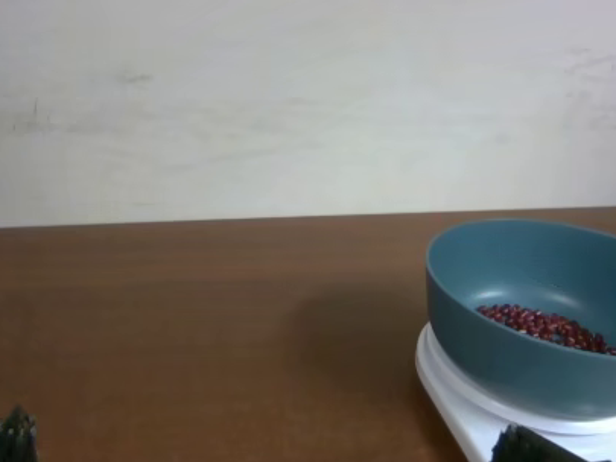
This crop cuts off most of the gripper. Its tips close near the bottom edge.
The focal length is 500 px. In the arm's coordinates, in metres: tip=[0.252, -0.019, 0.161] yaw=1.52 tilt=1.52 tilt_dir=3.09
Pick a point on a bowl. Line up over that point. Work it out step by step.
Bowl: pixel (571, 313)
Going straight down, the gripper lands: below the image
Offset right in the image ~ 0.227 m
Offset up in the image ~ 0.245 m
Image right, in the arm's axes = (cos(yaw), sin(yaw)) = (cos(1.52), sin(1.52)) = (0.051, 0.999)
Image up, in the arm's axes = (-sin(yaw), cos(yaw)) = (-0.999, 0.051)
Move = offset right * image right + offset up * image up = 0.227 * (0.051, 0.999) + 0.245 * (-0.999, 0.051) = (-0.233, 0.239) m
Target = tip + move = (0.252, -0.019) + (-0.233, 0.239) = (0.019, 0.220) m
Distance to move = sqrt((-0.233)**2 + 0.239**2) = 0.334 m
Already lined up (within 0.02 m)? 0.334 >= 0.02, so no
